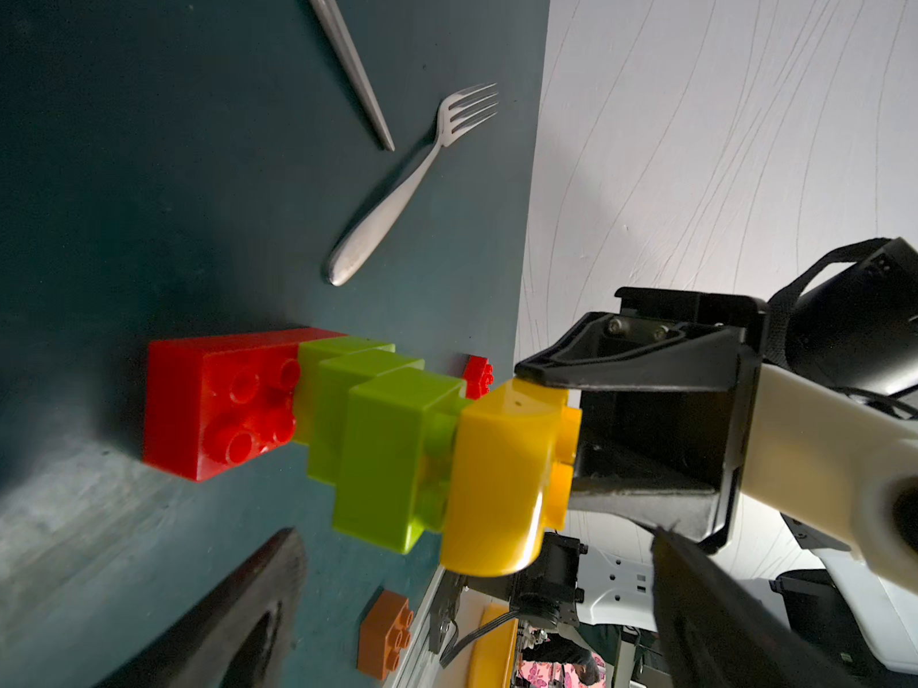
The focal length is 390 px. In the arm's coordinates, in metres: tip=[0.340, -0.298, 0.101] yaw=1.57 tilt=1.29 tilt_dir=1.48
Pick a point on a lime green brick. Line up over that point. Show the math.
Lime green brick: at (404, 407)
Spot straight below the gripper: (192, 465)
Error right in the image ≈ 0.006 m
Error up in the image ≈ 0.034 m
Image right, in the arm's axes = (cos(yaw), sin(yaw)) = (cos(1.57), sin(1.57)) = (0.001, 1.000)
Image up, in the arm's axes = (-sin(yaw), cos(yaw)) = (-1.000, 0.001)
Move = error right · image right + error up · image up = 0.006 · (0.001, 1.000) + 0.034 · (-1.000, 0.001) = (-0.034, 0.006) m
Target = tip + move = (0.340, -0.298) + (-0.034, 0.006) = (0.306, -0.292) m
Distance to move = √((-0.034)² + 0.006²) = 0.035 m
Lined up before the move (within 0.02 m)? 0.035 ≥ 0.02, so no
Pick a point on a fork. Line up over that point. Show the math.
Fork: at (470, 106)
Spot straight below the gripper: (192, 465)
Error right in the image ≈ 0.260 m
Error up in the image ≈ 0.074 m
Image right, in the arm's axes = (cos(yaw), sin(yaw)) = (cos(1.57), sin(1.57)) = (0.001, 1.000)
Image up, in the arm's axes = (-sin(yaw), cos(yaw)) = (-1.000, 0.001)
Move = error right · image right + error up · image up = 0.260 · (0.001, 1.000) + 0.074 · (-1.000, 0.001) = (-0.074, 0.260) m
Target = tip + move = (0.340, -0.298) + (-0.074, 0.260) = (0.266, -0.038) m
Distance to move = √((-0.074)² + 0.260²) = 0.270 m
Lined up before the move (within 0.02 m)? 0.270 ≥ 0.02, so no
